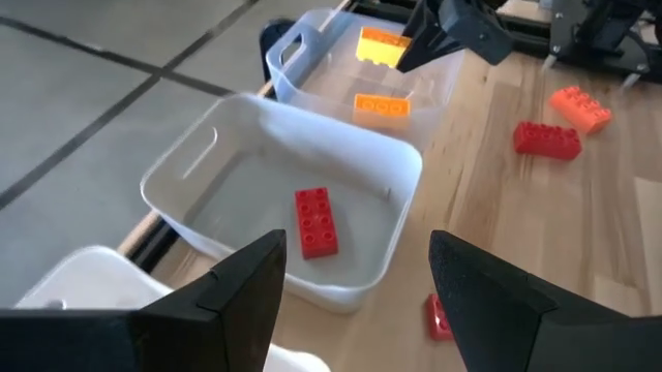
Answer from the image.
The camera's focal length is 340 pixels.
To push the orange block located at (580, 109) away from the gripper, which side of it should your hand go on, left or right, as seen from the camera?
1. right
2. left
2
If a cord tied at the lens exactly reached the red two-by-four studded block located at (435, 326), would it be too short for the orange block located at (580, 109)?
1. no
2. yes
2
If the red two-by-four studded block located at (435, 326) gets towed away from the middle of the image, which side goes last, right or left?
1. right
2. left
2
Using a heat-style depth colormap where near is light and far is dark, would the red two-by-four studded block located at (435, 326) or the orange block located at (580, 109) be the lighter patch? Choose the orange block located at (580, 109) or the red two-by-four studded block located at (435, 326).
1. the orange block
2. the red two-by-four studded block
2
In the horizontal range covered by the orange block located at (580, 109) and the red two-by-four studded block located at (435, 326), is the orange block located at (580, 109) at the right or left end?
1. right
2. left
1
